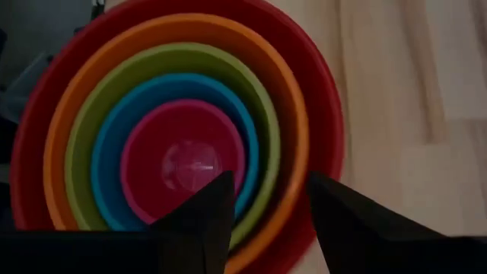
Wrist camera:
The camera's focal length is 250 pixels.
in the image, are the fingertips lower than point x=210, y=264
No.
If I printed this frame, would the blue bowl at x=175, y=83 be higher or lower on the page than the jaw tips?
In the frame, the blue bowl at x=175, y=83 appears higher than the jaw tips.
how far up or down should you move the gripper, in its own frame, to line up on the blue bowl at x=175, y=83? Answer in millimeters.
Shift 24 millimeters up.
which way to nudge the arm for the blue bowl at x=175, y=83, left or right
Left!
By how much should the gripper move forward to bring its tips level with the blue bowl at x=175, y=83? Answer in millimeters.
127 millimeters more.
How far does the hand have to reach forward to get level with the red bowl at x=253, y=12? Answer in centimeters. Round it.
13 centimeters.
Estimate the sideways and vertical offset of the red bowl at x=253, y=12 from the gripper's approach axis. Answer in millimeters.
You'd move 3 millimeters left and 82 millimeters up.
